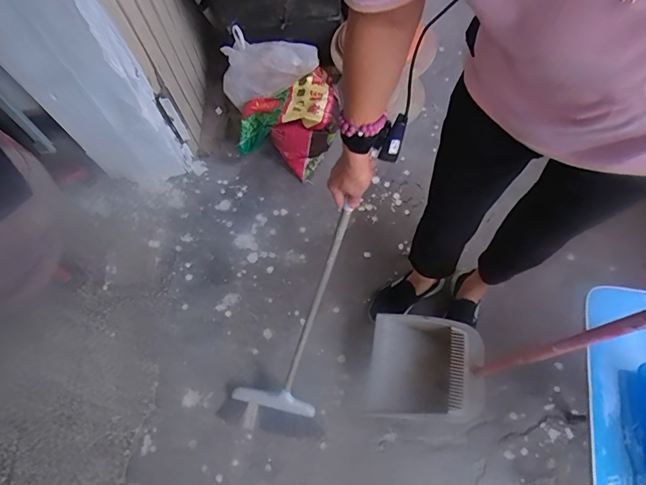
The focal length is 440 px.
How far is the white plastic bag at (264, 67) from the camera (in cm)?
144.9
